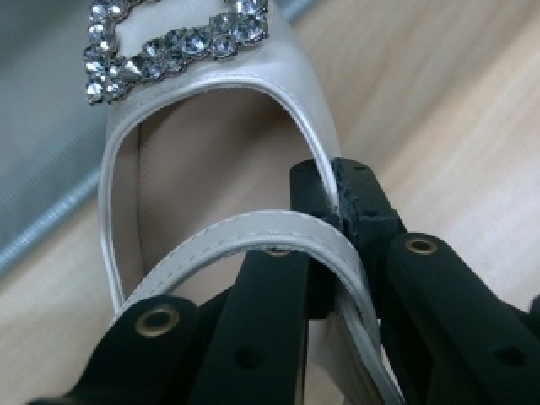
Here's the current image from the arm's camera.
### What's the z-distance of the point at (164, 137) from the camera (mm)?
About 181 millimetres from the camera.

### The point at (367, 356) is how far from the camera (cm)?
Roughly 8.1 centimetres.

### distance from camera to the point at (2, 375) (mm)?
Roughly 183 millimetres from the viewpoint.

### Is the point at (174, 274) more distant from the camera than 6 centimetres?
Yes.

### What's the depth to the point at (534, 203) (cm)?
Estimated at 16.7 centimetres.

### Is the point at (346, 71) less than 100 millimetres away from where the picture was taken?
No.

